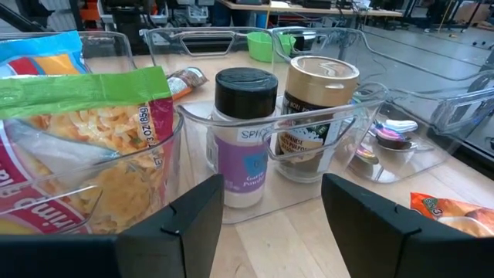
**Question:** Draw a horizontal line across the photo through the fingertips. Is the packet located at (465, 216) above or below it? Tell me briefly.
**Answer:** In the photo, the packet located at (465, 216) is below the fingertips.

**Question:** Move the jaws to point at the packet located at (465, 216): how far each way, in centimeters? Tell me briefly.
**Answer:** The offset is 14.5 cm to the right and 5.7 cm down.

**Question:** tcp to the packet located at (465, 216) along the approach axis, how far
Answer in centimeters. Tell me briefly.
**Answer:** The packet located at (465, 216) is 5.0 cm ahead.

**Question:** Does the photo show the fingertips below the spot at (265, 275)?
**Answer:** No.

